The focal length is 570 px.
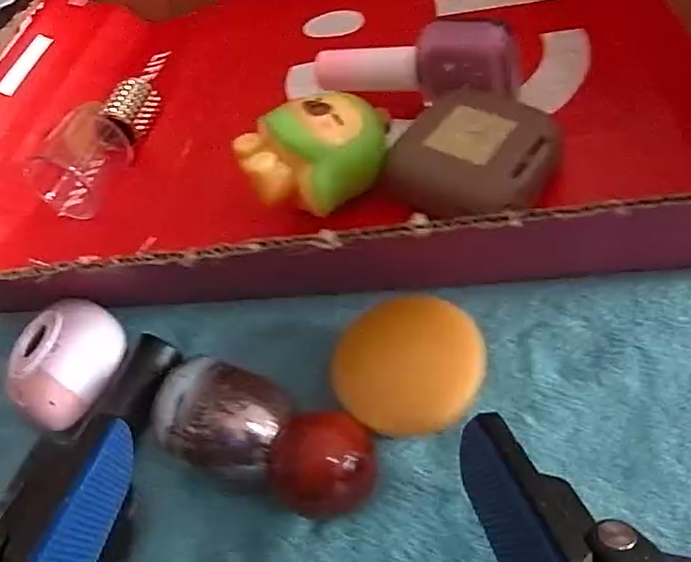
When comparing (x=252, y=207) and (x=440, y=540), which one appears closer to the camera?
(x=440, y=540)

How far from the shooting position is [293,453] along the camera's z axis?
0.405 ft

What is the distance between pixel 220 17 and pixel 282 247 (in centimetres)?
26.3

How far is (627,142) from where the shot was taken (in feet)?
0.56

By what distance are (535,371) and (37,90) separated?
319 millimetres

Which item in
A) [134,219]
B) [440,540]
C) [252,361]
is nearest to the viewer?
[440,540]

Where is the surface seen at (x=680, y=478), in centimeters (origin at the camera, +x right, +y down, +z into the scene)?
(8.1, 4.7, 11.2)

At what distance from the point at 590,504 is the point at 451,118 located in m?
0.12

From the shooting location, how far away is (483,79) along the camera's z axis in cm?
18.3

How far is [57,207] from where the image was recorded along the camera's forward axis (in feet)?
0.82

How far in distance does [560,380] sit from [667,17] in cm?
14.5

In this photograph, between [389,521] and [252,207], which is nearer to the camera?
[389,521]

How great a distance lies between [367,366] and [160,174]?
14.8 cm

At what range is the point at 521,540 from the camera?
7.9 cm

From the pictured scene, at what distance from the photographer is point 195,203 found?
21.5 centimetres

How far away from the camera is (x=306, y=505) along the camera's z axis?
4.77 inches

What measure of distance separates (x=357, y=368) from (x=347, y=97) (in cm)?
9.3

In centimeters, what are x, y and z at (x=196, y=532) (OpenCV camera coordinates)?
(-3.9, 6.8, 13.8)

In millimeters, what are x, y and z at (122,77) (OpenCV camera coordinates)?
(-140, -130, 323)

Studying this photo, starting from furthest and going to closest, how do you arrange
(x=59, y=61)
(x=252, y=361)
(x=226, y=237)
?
(x=59, y=61)
(x=226, y=237)
(x=252, y=361)

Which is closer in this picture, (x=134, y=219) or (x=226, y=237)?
(x=226, y=237)

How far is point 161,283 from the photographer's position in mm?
163

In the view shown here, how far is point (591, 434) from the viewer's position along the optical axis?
12.6 cm
